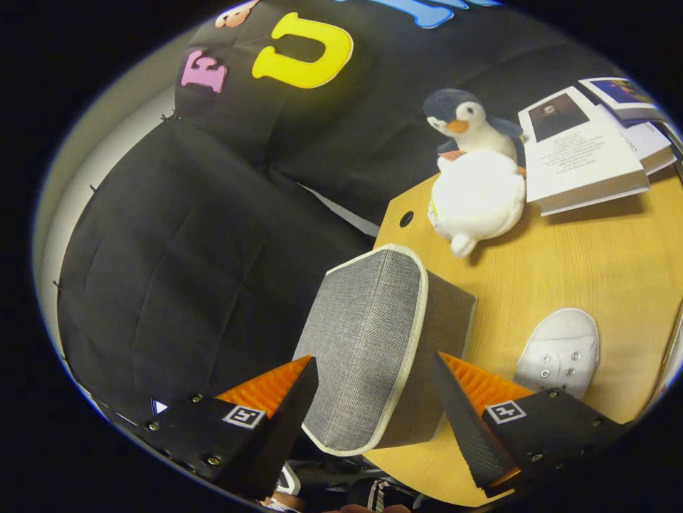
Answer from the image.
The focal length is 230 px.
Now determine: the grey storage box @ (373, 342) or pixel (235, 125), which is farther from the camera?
Pixel (235, 125)
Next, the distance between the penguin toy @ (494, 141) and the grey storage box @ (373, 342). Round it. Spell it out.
Thirty-eight centimetres
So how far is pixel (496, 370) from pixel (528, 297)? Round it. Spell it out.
Eleven centimetres
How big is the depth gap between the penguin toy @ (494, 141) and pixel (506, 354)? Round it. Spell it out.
Seven centimetres
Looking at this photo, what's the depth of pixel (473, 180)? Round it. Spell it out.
Twenty-seven centimetres
